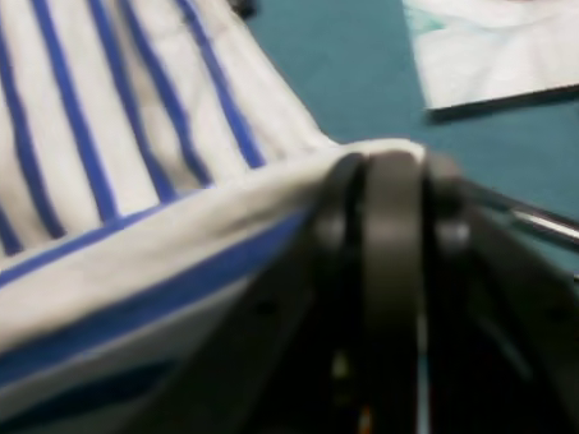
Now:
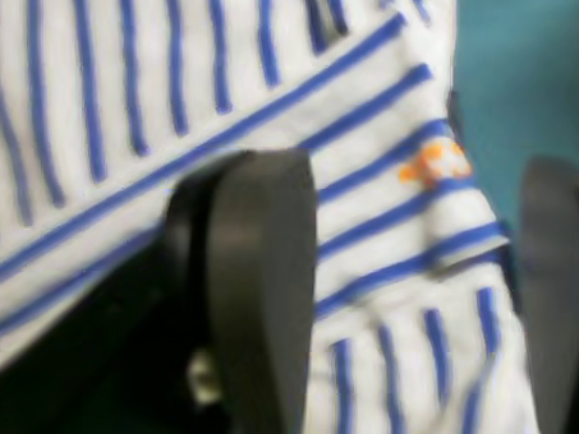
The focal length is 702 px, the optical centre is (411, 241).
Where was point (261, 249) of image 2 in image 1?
moved
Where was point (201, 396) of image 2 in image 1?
on the gripper
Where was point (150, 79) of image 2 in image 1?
out of view
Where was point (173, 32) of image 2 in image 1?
out of view
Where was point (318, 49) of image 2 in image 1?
out of view
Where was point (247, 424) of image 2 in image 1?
on the gripper
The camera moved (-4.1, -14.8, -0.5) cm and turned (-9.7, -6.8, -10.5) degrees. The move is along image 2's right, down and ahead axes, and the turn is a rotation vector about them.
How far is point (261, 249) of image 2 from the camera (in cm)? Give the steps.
In image 1: it moved, so can't triangulate
Estimated depth ≈ 8.5 cm
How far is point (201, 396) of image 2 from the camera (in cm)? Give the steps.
In image 1: it moves with the camera, so can't triangulate
Estimated depth ≈ 9.0 cm
